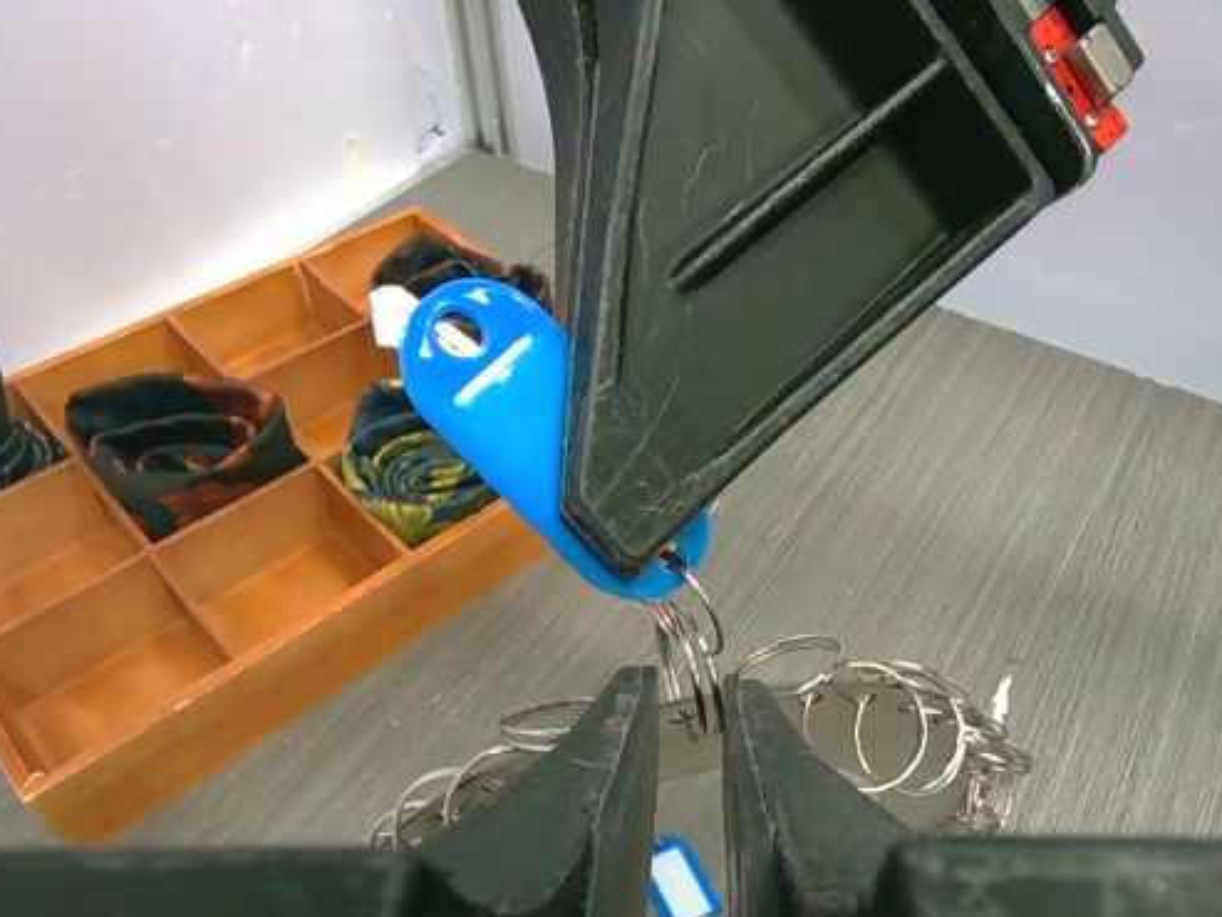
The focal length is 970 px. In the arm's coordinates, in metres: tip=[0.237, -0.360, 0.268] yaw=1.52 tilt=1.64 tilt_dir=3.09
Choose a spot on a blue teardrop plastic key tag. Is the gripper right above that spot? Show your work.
Blue teardrop plastic key tag: pixel (492, 395)
Where the gripper would land: (684, 689)
Error right in the picture ≈ -0.023 m
Error up in the picture ≈ 0.009 m
Picture right, in the arm's axes = (cos(yaw), sin(yaw)) = (cos(1.52), sin(1.52)) = (0.051, 0.999)
Picture up, in the arm's axes = (-sin(yaw), cos(yaw)) = (-0.999, 0.051)
Move = error right × picture right + error up × picture up = -0.023 × (0.051, 0.999) + 0.009 × (-0.999, 0.051) = (-0.010, -0.023) m
Goal = tip + move = (0.237, -0.360) + (-0.010, -0.023) = (0.227, -0.383) m
Distance to move = √((-0.010)² + (-0.023)²) = 0.025 m
Lined up (within 0.02 m)? 0.025 ≥ 0.02, so no
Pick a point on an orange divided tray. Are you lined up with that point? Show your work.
Orange divided tray: pixel (117, 662)
Where the gripper would land: (684, 689)
Error right in the picture ≈ -0.269 m
Error up in the picture ≈ 0.189 m
Picture right, in the arm's axes = (cos(yaw), sin(yaw)) = (cos(1.52), sin(1.52)) = (0.051, 0.999)
Picture up, in the arm's axes = (-sin(yaw), cos(yaw)) = (-0.999, 0.051)
Move = error right × picture right + error up × picture up = -0.269 × (0.051, 0.999) + 0.189 × (-0.999, 0.051) = (-0.203, -0.259) m
Goal = tip + move = (0.237, -0.360) + (-0.203, -0.259) = (0.034, -0.619) m
Distance to move = √((-0.203)² + (-0.259)²) = 0.329 m
Lined up (within 0.02 m)? 0.329 ≥ 0.02, so no
